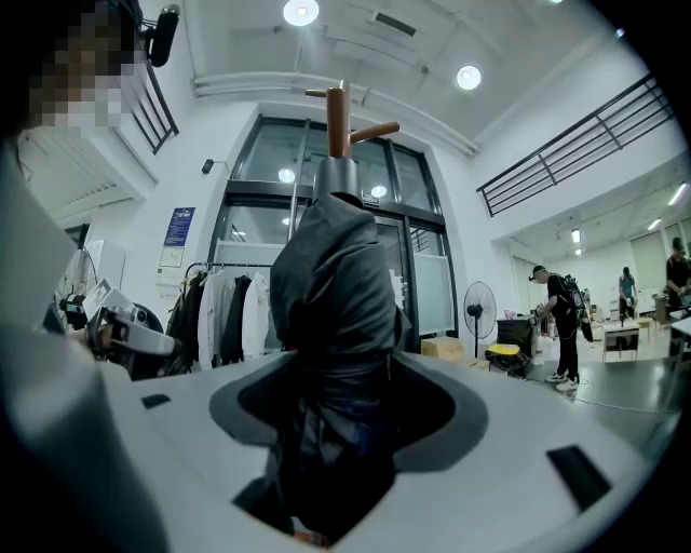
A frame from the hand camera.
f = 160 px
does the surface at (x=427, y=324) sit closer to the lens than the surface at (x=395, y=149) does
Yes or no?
Yes.
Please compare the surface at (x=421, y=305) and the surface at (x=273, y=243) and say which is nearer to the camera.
The surface at (x=273, y=243).
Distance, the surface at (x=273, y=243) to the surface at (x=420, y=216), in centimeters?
220 cm.
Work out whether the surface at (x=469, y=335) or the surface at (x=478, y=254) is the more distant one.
The surface at (x=478, y=254).
